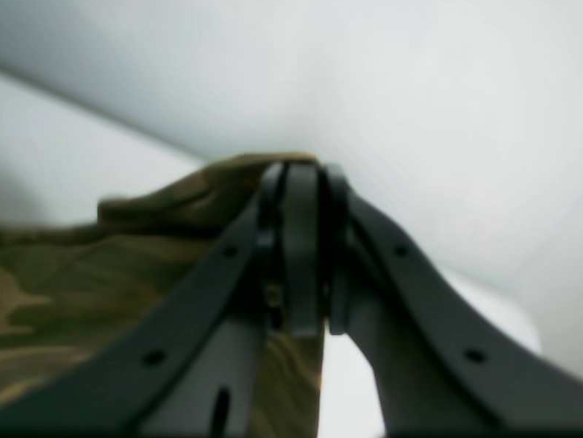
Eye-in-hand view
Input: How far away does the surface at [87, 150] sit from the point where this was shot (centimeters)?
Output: Approx. 54.9 cm.
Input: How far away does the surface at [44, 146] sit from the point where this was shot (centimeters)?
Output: Approx. 53.0 cm.
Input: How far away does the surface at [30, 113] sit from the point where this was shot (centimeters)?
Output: Approx. 55.6 cm.
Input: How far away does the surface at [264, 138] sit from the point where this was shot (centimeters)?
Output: Approx. 60.6 cm.
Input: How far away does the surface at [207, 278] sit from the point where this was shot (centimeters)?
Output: Approx. 7.8 cm.
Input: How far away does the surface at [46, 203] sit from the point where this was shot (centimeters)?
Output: Approx. 48.5 cm.
